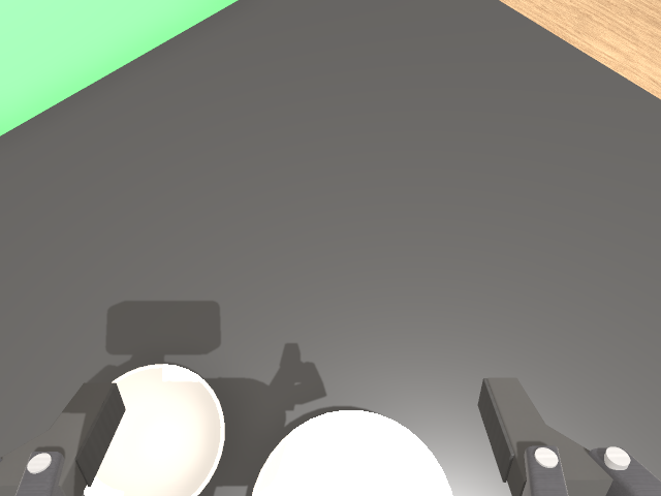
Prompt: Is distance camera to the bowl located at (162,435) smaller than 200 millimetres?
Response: no

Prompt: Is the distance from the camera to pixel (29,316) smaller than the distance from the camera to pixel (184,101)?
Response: yes

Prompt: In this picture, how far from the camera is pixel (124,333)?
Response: about 407 millimetres

